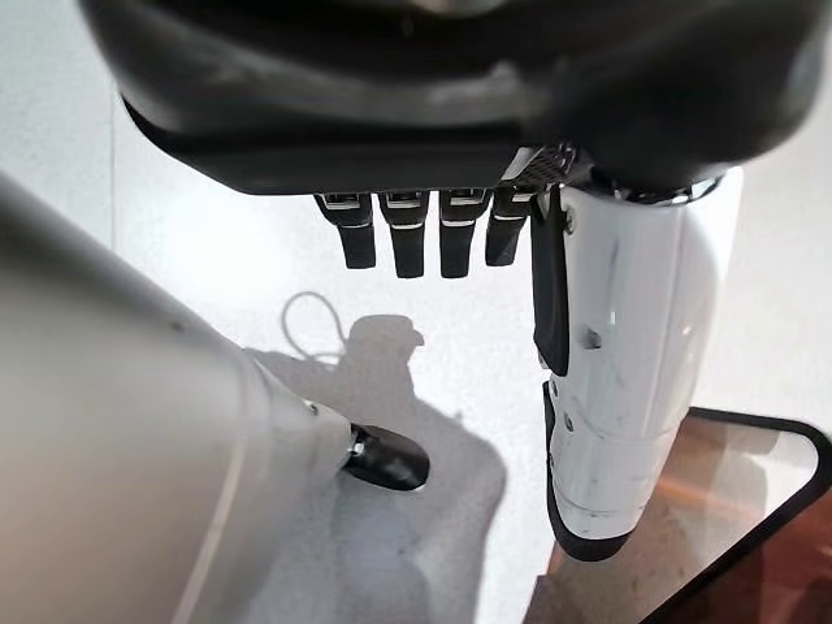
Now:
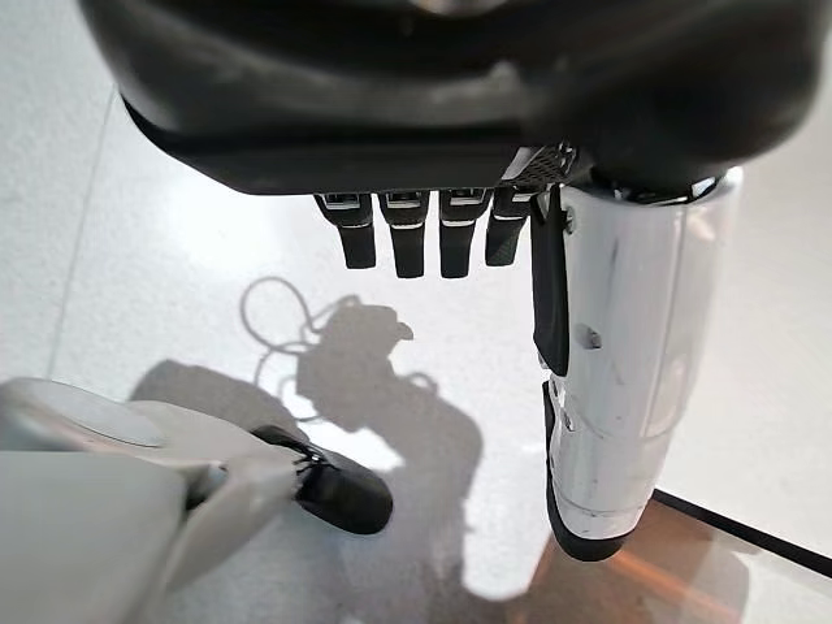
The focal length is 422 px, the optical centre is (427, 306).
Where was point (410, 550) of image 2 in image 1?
[452, 497]
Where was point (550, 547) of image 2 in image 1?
hidden
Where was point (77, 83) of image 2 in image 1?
[83, 145]
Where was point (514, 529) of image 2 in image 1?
[541, 466]
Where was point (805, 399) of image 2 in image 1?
[796, 308]
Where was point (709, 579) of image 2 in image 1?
[727, 482]
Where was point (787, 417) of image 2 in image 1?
[781, 327]
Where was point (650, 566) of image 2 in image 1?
[670, 479]
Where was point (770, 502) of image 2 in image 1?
[775, 406]
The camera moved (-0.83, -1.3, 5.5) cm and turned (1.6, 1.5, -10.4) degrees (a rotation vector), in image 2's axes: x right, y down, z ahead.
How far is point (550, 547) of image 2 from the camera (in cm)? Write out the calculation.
Same point in image 1: hidden, so can't triangulate
Depth: about 49.0 cm
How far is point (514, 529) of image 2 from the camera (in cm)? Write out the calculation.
Same point in image 1: (541, 466)
Lens distortion: small
Without the rotation = (541, 466) rotated by (-1.6, -1.5, 10.4) degrees = (499, 496)
Disparity in y = 496 - 529 = -33 px
Pixels from centre = 496 - 306 = 190 px
Depth = (focal length * move down - pixels from centre * move ahead) / disparity = (422 * (-1.3) - 190 * 5.5) / (-33) = (-548.6 - 1045) / (-33) = -1593.6 / (-33) = 48.3 cm
